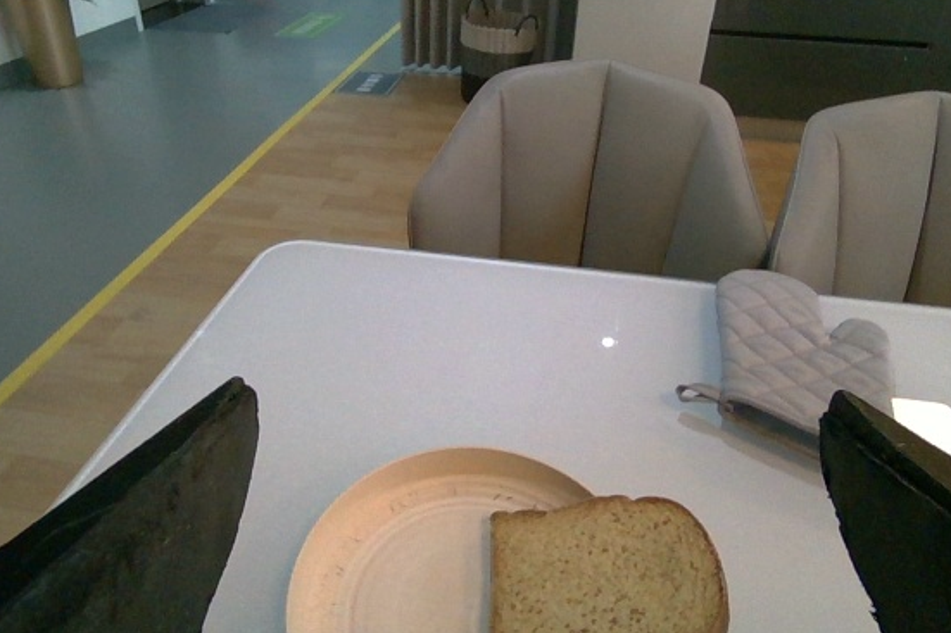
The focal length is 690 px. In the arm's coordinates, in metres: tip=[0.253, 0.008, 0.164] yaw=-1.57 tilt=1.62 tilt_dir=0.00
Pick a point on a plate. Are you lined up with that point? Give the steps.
Plate: pixel (385, 571)
Spot straight below the gripper: below the image
Offset right in the image ≈ -0.056 m
Offset up in the image ≈ 0.232 m
Image right, in the arm's axes = (cos(yaw), sin(yaw)) = (cos(-1.57), sin(-1.57)) = (0.001, -1.000)
Image up, in the arm's axes = (-sin(yaw), cos(yaw)) = (1.000, 0.001)
Move = offset right * image right + offset up * image up = -0.056 * (0.001, -1.000) + 0.232 * (1.000, 0.001) = (0.232, 0.056) m
Goal = tip + move = (0.253, 0.008) + (0.232, 0.056) = (0.485, 0.064) m
Distance to move = sqrt(0.232^2 + 0.056^2) = 0.239 m
Lined up (within 0.02 m)? 0.239 >= 0.02, so no
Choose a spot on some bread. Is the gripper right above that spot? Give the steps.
Bread: pixel (608, 582)
Spot straight below the gripper: below the image
Offset right in the image ≈ 0.082 m
Offset up in the image ≈ 0.195 m
Image right, in the arm's axes = (cos(yaw), sin(yaw)) = (cos(-1.57), sin(-1.57)) = (0.001, -1.000)
Image up, in the arm's axes = (-sin(yaw), cos(yaw)) = (1.000, 0.001)
Move = offset right * image right + offset up * image up = 0.082 * (0.001, -1.000) + 0.195 * (1.000, 0.001) = (0.195, -0.082) m
Goal = tip + move = (0.253, 0.008) + (0.195, -0.082) = (0.448, -0.074) m
Distance to move = sqrt(0.195^2 + (-0.082)^2) = 0.212 m
Lined up (within 0.02 m)? 0.212 >= 0.02, so no
